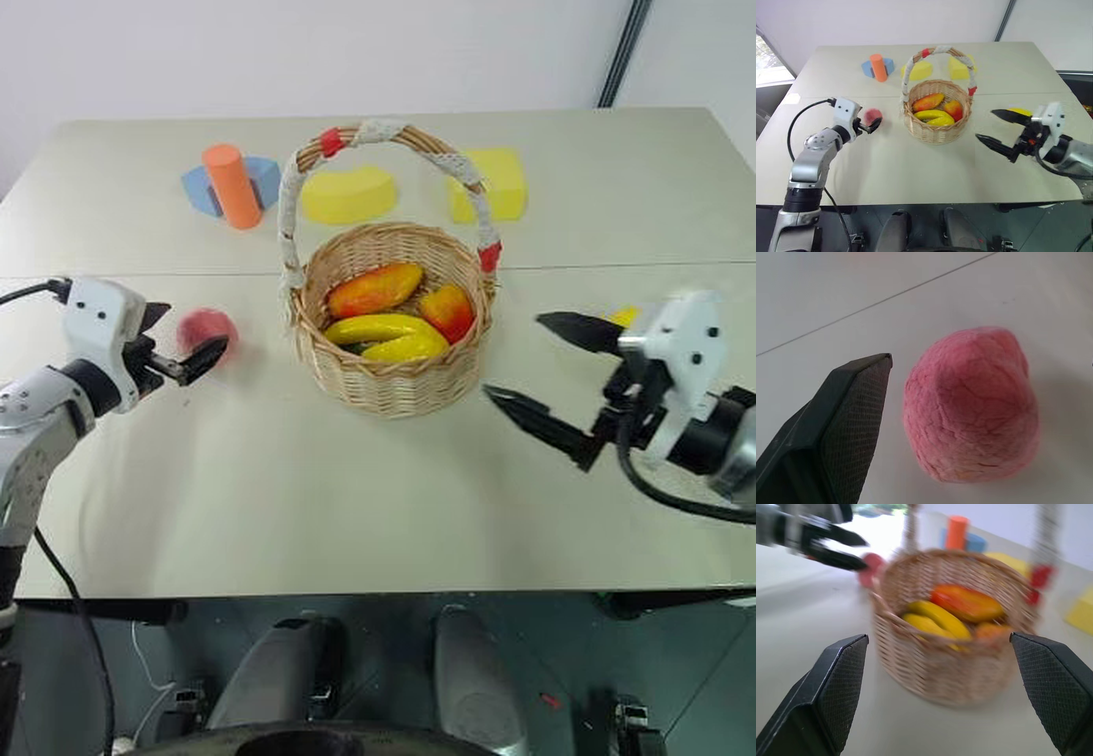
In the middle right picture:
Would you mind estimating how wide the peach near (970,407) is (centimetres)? Close to 5.4 centimetres.
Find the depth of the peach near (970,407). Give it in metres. About 0.111 metres from the camera.
